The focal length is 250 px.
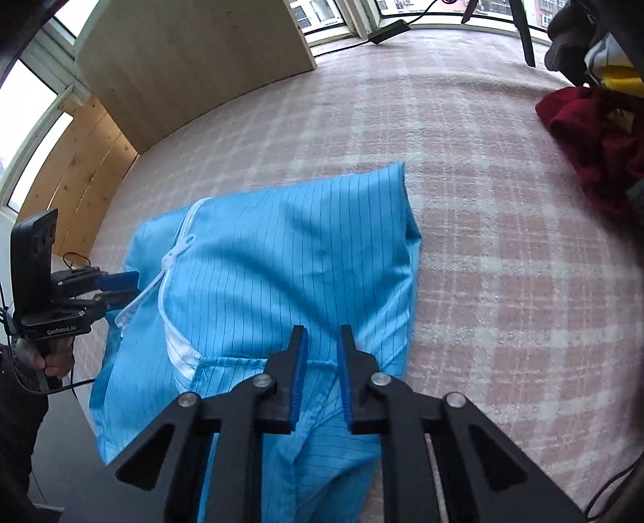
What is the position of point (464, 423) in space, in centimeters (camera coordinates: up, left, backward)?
(-4.5, -4.2, -5.3)

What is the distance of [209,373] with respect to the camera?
0.106m

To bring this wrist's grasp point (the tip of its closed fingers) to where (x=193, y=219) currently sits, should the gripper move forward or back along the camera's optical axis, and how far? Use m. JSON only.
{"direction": "forward", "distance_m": 0.030}

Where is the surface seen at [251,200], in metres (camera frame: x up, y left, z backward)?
(0.043, 0.043, -0.146)

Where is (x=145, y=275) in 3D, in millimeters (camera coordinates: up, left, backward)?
(-5, 157, -182)

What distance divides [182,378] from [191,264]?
0.221 feet

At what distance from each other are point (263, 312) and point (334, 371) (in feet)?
0.145

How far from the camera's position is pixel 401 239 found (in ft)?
0.390

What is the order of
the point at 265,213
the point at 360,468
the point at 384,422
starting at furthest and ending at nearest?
1. the point at 265,213
2. the point at 360,468
3. the point at 384,422

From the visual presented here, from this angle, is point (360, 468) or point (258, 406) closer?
point (258, 406)

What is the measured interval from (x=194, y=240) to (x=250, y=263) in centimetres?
5.4

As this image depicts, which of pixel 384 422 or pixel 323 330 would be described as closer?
pixel 384 422

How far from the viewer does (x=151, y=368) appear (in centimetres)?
11.5

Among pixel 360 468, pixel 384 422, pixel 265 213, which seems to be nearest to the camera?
pixel 384 422

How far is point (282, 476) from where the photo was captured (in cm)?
9.0

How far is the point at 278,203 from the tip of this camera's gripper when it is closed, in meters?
0.078

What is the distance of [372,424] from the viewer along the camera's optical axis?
0.206 feet

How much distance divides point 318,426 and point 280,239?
0.313 ft

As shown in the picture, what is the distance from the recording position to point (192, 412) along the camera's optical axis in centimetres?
5.8

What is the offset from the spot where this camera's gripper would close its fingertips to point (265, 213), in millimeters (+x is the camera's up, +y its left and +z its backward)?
(68, 32, -3)

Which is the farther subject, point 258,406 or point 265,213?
point 265,213

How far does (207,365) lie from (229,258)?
5.8 centimetres

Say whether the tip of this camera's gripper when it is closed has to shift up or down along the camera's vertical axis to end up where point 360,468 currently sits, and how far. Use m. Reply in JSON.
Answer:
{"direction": "down", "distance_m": 0.063}

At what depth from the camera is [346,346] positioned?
9.5 centimetres

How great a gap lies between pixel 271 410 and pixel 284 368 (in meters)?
0.020

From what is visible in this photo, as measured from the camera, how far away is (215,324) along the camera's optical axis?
116 millimetres

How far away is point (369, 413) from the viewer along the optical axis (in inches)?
2.55
